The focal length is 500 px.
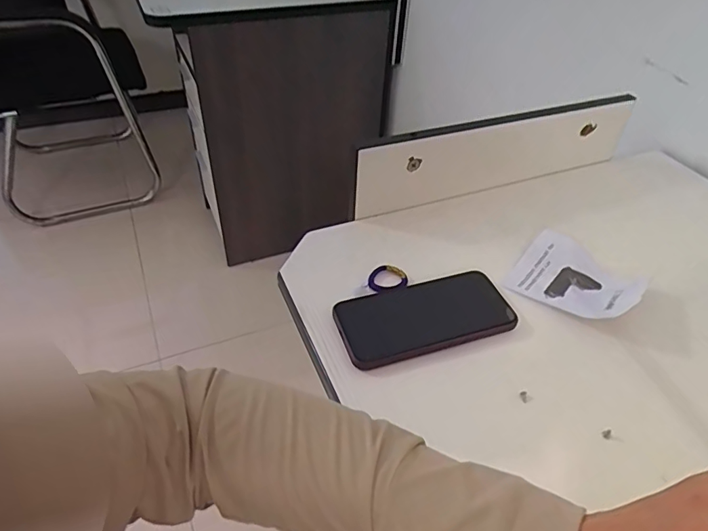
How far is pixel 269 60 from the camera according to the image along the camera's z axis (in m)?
1.138

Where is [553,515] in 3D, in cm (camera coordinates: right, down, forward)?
(9.2, 11.5, 22.7)

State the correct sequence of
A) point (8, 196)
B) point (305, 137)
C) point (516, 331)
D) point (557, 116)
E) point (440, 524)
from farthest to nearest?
point (8, 196), point (305, 137), point (557, 116), point (516, 331), point (440, 524)

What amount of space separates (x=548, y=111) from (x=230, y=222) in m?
1.225

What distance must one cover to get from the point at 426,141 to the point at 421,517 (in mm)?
411

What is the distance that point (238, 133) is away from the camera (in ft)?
4.601

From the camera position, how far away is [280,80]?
1.254 m

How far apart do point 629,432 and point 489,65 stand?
3.974 feet

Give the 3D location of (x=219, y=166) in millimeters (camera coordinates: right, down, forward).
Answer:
(-414, -306, 1528)

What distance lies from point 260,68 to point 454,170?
73.9 cm

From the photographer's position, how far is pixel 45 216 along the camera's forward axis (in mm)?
1711

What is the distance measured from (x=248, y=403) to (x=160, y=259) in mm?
1675

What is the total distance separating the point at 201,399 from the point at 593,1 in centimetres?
123.2

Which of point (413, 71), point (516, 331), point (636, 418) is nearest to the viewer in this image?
point (636, 418)

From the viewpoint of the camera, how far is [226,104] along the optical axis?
127.1cm

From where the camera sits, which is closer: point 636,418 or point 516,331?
point 636,418

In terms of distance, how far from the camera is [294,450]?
265 millimetres

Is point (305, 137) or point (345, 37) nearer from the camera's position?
point (345, 37)

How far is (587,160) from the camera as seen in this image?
2.251 feet

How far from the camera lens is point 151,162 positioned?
6.059ft

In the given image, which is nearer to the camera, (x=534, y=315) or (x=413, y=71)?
(x=534, y=315)

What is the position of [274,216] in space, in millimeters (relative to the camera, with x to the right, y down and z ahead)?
(-272, -169, 1700)

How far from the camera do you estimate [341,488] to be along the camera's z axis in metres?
0.251
